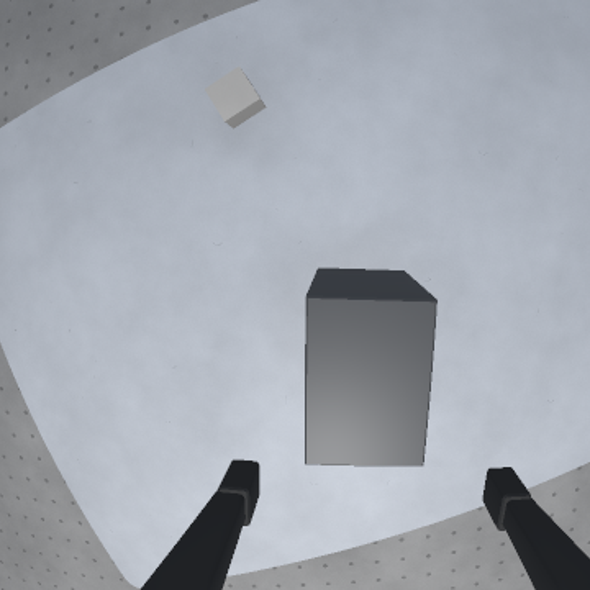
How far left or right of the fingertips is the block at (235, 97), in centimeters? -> It's 6.5 centimeters to the left.
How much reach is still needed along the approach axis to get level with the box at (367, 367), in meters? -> Around 0.066 meters forward.
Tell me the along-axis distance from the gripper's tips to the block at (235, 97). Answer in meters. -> Still 0.135 meters.
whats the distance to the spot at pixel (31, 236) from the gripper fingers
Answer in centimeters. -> 26.9 centimeters from the fingertips.
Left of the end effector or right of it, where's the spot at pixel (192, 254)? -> For the spot at pixel (192, 254), it's left.
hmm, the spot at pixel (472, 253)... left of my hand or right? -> Hmm, right.
